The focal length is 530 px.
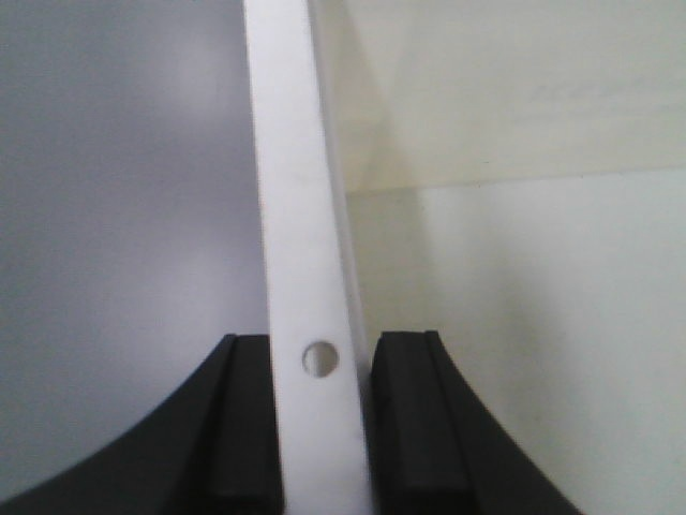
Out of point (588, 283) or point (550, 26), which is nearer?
point (550, 26)

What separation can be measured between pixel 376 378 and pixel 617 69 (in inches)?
8.63

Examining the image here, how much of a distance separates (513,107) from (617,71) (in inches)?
1.89

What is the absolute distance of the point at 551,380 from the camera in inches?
12.03

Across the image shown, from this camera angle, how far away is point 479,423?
3.38 inches

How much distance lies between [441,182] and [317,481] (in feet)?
0.92

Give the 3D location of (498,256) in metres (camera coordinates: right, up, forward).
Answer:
(0.104, -0.014, 0.329)

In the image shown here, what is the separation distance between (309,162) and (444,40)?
0.13 metres

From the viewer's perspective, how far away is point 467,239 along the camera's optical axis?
334 mm

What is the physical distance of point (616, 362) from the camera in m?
0.31

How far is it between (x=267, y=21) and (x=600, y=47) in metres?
0.17

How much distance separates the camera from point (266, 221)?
106mm

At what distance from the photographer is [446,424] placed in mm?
85

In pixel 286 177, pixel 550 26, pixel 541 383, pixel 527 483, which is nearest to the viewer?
pixel 527 483

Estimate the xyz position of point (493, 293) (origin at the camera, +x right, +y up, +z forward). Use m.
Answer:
(0.099, -0.036, 0.321)

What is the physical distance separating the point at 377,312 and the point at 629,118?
6.98 inches

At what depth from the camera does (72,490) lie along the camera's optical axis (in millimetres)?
66

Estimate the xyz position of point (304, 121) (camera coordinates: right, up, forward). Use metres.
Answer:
(-0.005, 0.024, 0.113)

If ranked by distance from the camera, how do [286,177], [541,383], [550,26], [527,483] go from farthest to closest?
[541,383] → [550,26] → [286,177] → [527,483]

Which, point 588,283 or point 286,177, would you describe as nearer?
point 286,177

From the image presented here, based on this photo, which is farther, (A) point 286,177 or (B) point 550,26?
(B) point 550,26

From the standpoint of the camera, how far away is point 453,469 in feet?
0.25

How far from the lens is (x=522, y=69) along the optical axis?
0.24 m
